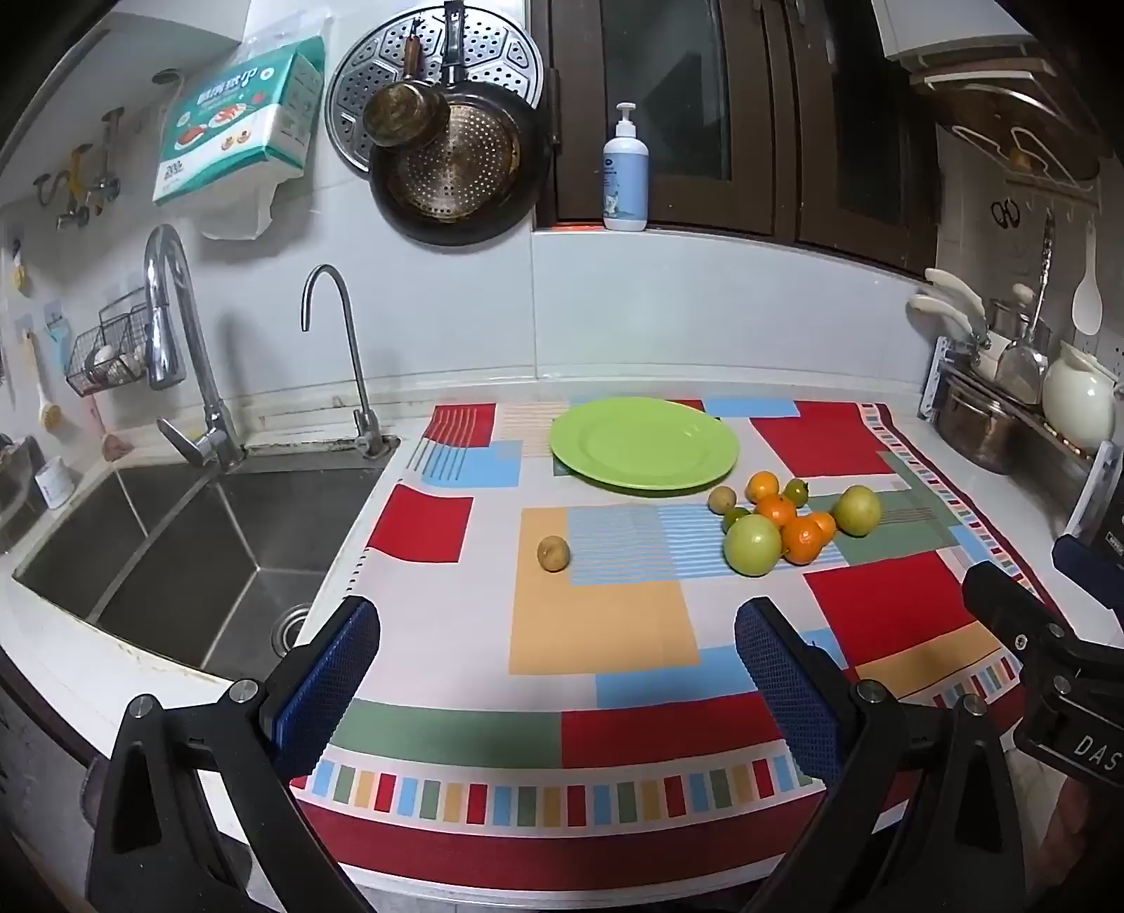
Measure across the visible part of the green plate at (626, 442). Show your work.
Actual size ≈ 21.4 cm
Opposite edges: (551, 433), (737, 453)
Apparent size = sqrt((737 - 551)^2 + (453 - 433)^2) = 187 px
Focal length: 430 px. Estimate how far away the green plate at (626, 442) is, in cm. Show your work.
Depth = focal length * actual size / apparent size = 430 * 21.4 / 187 = 49.2 cm
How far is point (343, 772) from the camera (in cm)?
18.7
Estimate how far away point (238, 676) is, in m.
0.432
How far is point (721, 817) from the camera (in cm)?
16.5
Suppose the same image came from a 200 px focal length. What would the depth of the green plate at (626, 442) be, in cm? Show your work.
Depth = focal length * actual size / apparent size = 200 * 21.4 / 187 = 22.9 cm
